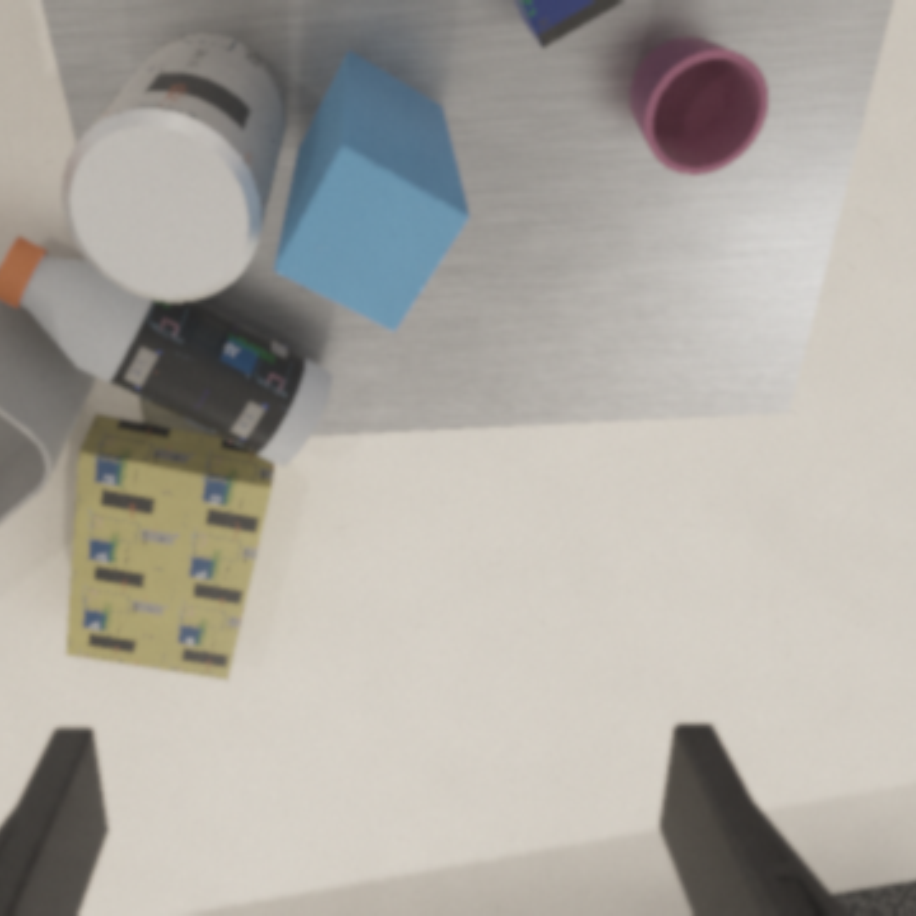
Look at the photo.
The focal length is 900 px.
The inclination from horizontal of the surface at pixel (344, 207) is 0 deg.
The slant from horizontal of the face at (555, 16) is 0 deg.
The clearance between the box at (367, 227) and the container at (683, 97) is 3.1 inches.
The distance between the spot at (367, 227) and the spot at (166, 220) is 2.6 inches.
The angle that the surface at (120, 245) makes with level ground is 0 deg.
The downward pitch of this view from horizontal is 54 deg.
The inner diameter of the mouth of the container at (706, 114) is 1.7 inches.
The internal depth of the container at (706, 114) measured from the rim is 1.4 inches.
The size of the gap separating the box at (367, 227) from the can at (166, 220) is 0.3 inches.
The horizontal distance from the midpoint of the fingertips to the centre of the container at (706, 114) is 5.3 inches.
